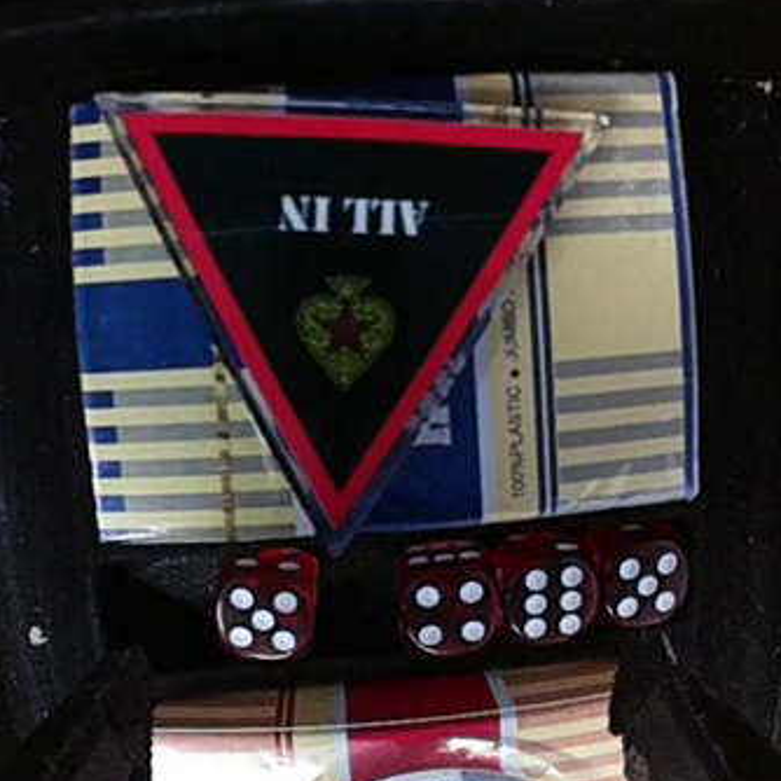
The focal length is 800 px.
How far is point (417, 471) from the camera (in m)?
0.11
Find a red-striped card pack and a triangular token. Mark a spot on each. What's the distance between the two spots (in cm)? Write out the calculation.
Red-striped card pack: pixel (326, 730), depth ≈ 11.0 cm
Triangular token: pixel (349, 300), depth ≈ 10.0 cm
Offset across the image ≈ 6.7 cm
Depth offset = 11.0 - 10.0 = 1.0 cm
Total distance = sqrt(offset across the image^2 + depth offset^2) = sqrt(6.7^2 + 1.0^2) = 6.8 cm
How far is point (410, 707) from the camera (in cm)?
11.4
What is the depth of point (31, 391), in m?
0.13
